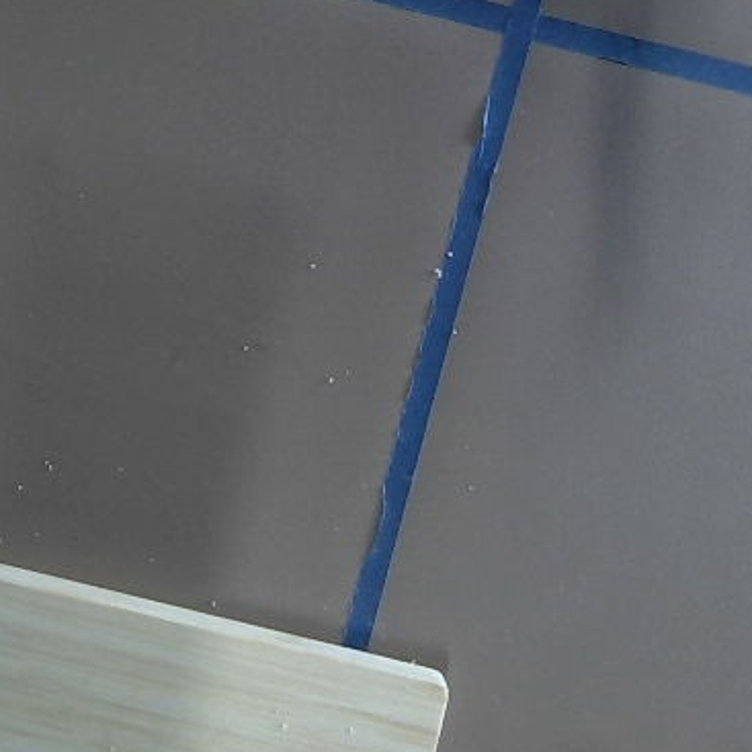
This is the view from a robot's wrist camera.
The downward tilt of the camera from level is 87 degrees.
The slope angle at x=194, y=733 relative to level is 1 degree.
